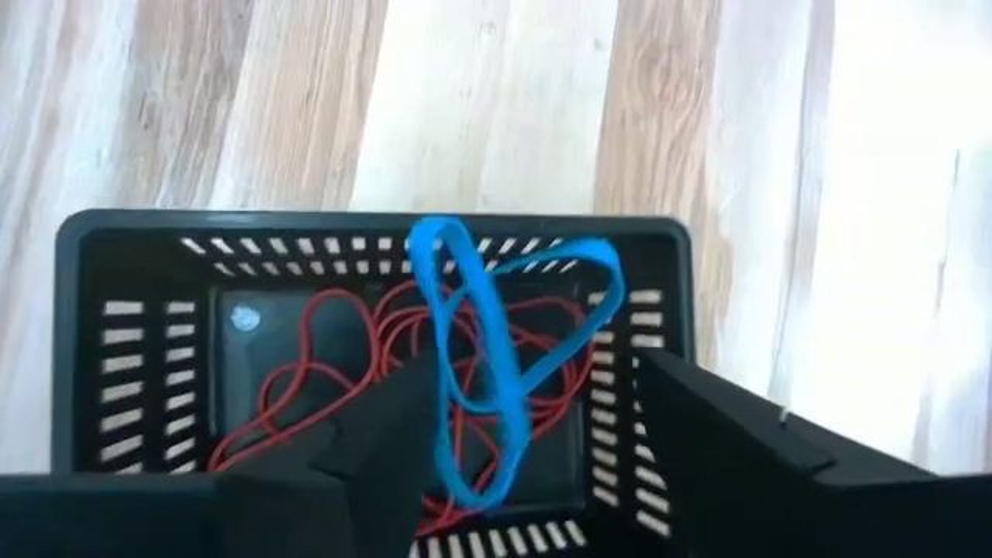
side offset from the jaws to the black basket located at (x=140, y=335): Left 10.5 cm
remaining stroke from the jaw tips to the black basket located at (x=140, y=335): 2.1 cm
